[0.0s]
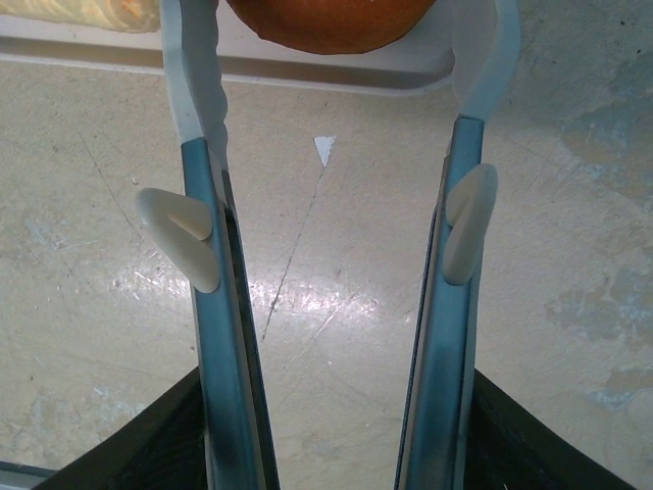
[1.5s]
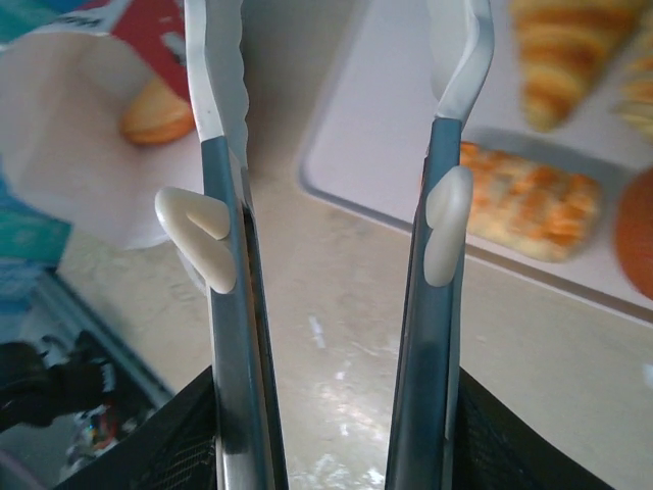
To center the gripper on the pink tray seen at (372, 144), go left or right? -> Right.
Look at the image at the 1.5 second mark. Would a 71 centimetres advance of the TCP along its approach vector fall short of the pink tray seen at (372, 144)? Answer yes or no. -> No.
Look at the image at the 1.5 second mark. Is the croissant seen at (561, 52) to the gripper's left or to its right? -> Right.
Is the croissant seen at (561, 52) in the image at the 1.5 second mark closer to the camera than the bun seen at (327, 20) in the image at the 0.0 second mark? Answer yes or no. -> No.
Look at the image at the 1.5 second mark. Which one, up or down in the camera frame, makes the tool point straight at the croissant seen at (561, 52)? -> Up.
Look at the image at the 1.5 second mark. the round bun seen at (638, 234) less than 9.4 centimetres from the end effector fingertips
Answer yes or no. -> No.
